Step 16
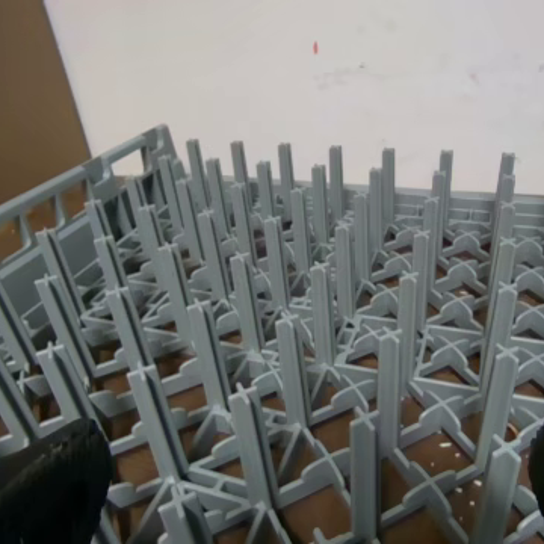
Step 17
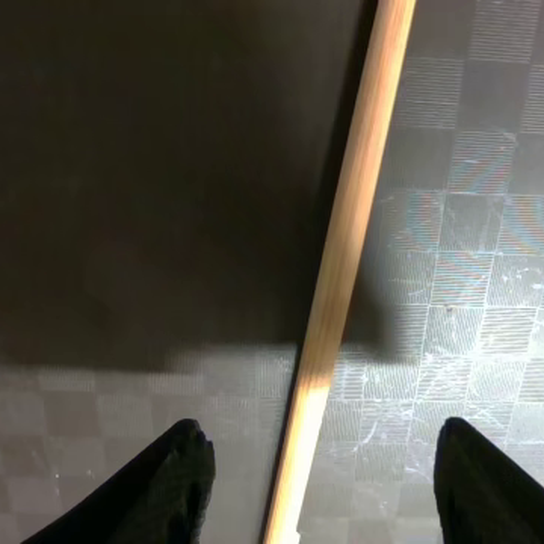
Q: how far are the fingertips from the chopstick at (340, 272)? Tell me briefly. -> Around 35mm to the chopstick at (340, 272).
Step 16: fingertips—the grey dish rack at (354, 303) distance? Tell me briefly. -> Around 274mm to the grey dish rack at (354, 303).
